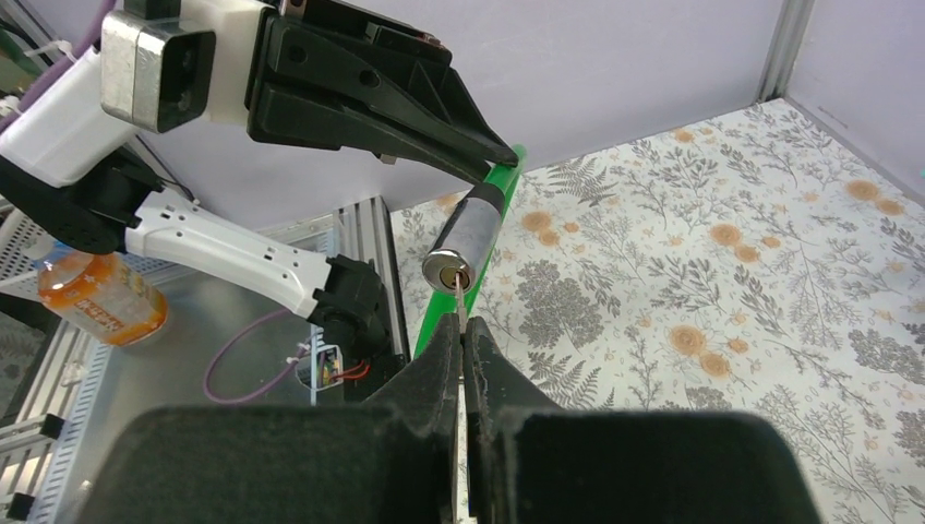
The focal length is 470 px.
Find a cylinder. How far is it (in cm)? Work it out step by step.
Location: (460, 251)
Opposite edges: (444, 224), (490, 253)
Span in pixels = √((490 - 444)² + (253 - 224)²) = 54 px
Physical span ≈ 2.1 cm
Depth = focal length · physical span / span in pixels = 470 · 2.1 / 54 = 18.3 cm
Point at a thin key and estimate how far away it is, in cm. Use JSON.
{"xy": [460, 302], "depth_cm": 15.9}
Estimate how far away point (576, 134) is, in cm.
84.4
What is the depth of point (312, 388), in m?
0.63
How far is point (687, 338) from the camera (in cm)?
56.5
